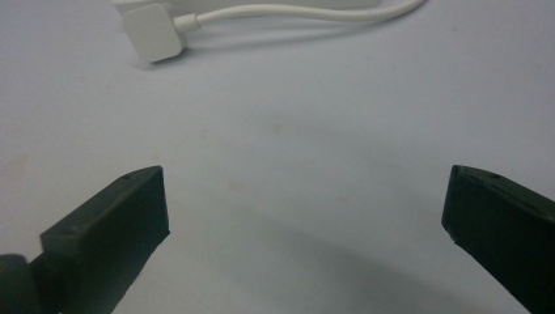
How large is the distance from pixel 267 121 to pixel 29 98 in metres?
0.207

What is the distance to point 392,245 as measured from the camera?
135 millimetres

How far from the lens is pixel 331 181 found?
155 millimetres

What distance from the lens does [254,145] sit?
17.4 centimetres

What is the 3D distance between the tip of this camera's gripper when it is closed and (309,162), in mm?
51

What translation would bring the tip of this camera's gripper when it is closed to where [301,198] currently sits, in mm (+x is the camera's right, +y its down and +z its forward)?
(4, 16, 41)

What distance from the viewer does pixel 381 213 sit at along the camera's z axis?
142mm

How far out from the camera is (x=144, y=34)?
8.11 inches

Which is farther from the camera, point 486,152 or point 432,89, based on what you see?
point 432,89

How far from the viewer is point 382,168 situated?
6.01 inches

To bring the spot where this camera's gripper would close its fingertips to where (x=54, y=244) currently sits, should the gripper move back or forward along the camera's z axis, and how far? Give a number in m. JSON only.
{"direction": "back", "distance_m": 0.057}

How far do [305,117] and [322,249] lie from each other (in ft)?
0.259

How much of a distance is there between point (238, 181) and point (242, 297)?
0.061 m

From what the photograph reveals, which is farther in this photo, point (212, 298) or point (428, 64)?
point (428, 64)

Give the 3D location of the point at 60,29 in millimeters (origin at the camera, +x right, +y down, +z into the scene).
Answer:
(-210, -124, 274)

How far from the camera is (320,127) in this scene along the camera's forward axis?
6.74 inches

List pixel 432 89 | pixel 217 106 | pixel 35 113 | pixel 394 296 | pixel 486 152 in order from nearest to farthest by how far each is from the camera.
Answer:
pixel 394 296
pixel 486 152
pixel 432 89
pixel 217 106
pixel 35 113

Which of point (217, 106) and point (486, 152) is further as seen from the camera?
point (217, 106)

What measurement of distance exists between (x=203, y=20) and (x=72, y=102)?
0.123 metres

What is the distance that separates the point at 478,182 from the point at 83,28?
13.12 inches

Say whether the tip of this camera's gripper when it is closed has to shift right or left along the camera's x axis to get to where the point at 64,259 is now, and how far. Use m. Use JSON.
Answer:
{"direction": "left", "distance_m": 0.051}

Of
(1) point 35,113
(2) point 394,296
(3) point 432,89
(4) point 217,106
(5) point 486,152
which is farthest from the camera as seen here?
(1) point 35,113

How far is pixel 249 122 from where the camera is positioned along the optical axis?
18.3 cm

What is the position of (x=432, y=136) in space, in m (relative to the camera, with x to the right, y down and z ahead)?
(0.086, -0.011, 0.156)

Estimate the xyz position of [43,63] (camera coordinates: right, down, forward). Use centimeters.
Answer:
(-20.9, -8.4, 25.3)

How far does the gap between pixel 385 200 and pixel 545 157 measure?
0.266ft

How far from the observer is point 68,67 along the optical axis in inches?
9.59
